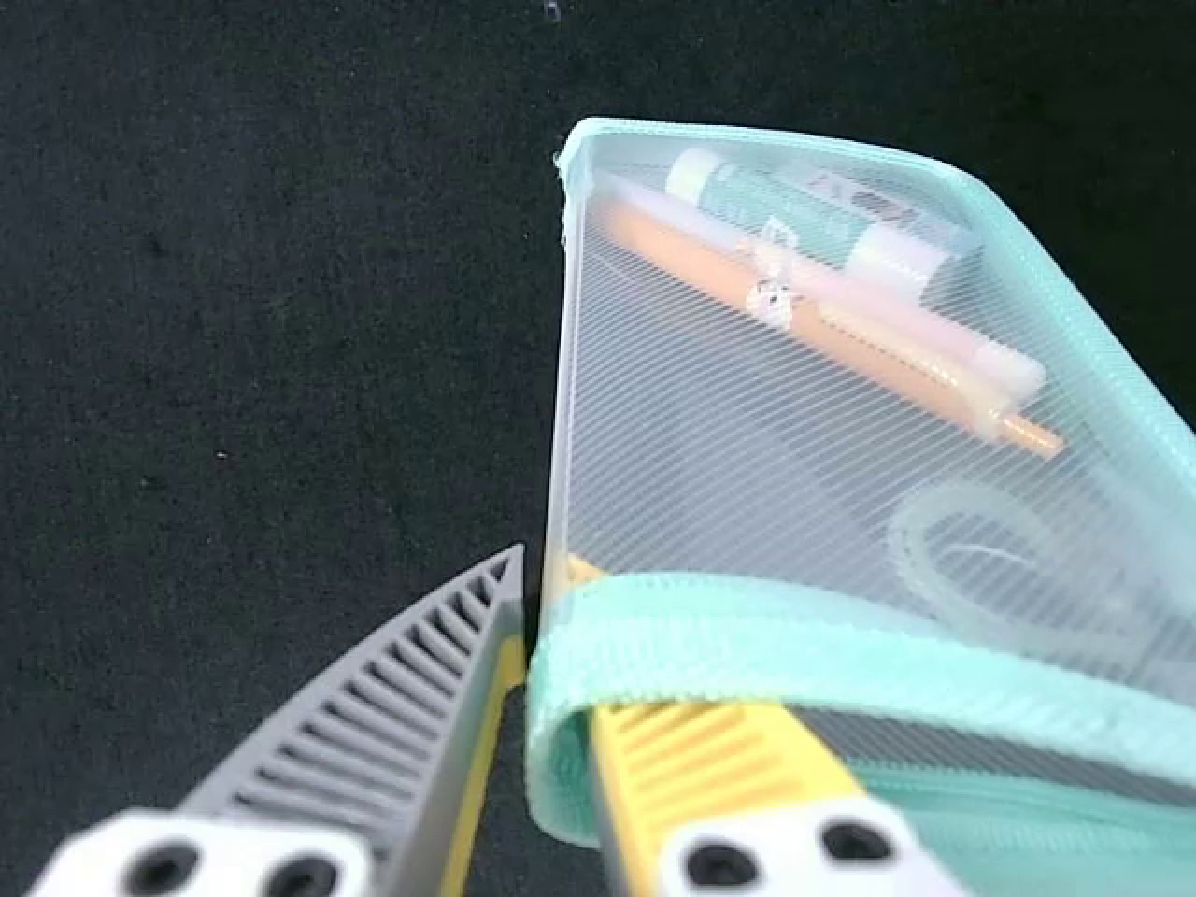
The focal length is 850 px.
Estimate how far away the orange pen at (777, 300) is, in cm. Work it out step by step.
True size: about 13.6 cm
Edge pixels: (598, 208), (1061, 448)
Size in the image = sqrt((1061 - 598)^2 + (448 - 208)^2) = 522 px
Depth = focal length * true size / size in the image = 850 * 13.6 / 522 = 22.1 cm
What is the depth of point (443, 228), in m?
0.268
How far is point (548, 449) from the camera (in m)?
0.266
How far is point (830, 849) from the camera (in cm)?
7.4
